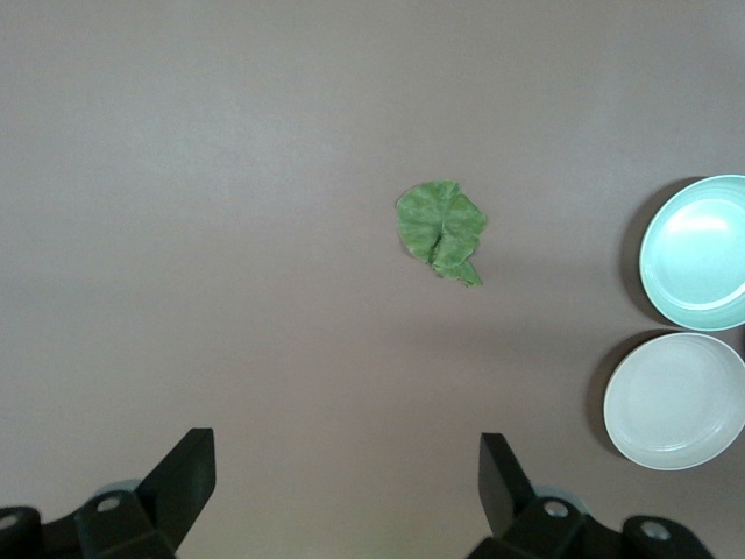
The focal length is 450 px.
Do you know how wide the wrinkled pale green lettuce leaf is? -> 4.1 in
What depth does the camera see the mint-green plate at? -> 22.8 in
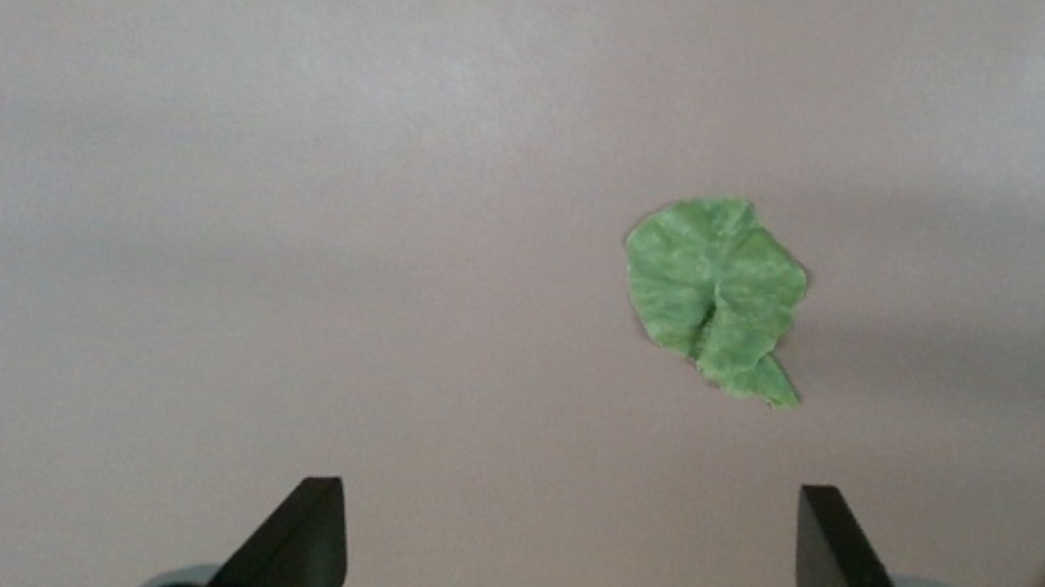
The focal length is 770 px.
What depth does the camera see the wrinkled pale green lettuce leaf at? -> 18.7 in
